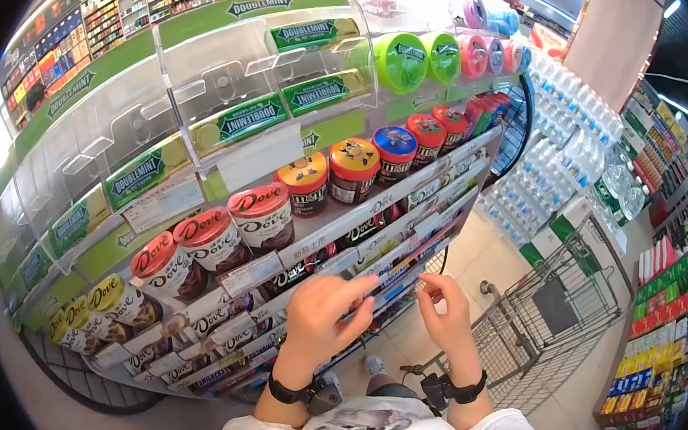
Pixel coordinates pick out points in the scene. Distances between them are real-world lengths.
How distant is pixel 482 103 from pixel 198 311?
55.3 centimetres

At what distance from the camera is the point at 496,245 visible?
1.846 m

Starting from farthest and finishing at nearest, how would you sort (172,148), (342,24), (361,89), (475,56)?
(475,56)
(361,89)
(342,24)
(172,148)

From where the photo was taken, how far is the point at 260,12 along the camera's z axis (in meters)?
0.143

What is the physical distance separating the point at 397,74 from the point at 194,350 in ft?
1.451

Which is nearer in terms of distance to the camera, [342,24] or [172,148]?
[172,148]

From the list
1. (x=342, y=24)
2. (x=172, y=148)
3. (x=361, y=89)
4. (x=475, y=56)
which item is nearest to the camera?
(x=172, y=148)

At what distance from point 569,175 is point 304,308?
1662 mm

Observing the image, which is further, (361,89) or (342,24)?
(361,89)

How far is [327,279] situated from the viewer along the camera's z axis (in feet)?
0.815

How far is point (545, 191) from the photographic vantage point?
128.4 centimetres

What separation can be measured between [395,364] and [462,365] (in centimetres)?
109.3

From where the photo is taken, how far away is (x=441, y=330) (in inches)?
11.36

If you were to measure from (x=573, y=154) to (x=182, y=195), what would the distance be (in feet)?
5.504

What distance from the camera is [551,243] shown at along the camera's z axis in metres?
1.290

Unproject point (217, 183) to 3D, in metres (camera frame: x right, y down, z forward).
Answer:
(-0.108, -0.026, 0.195)

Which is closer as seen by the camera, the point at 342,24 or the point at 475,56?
the point at 342,24

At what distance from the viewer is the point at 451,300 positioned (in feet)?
0.935

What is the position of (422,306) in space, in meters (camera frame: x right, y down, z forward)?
(0.103, 0.122, 0.307)

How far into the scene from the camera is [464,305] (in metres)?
0.285

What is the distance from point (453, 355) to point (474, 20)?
49.3 centimetres

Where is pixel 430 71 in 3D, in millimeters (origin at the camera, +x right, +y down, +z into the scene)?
(93, -158, 233)

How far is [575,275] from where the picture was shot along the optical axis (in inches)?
39.91
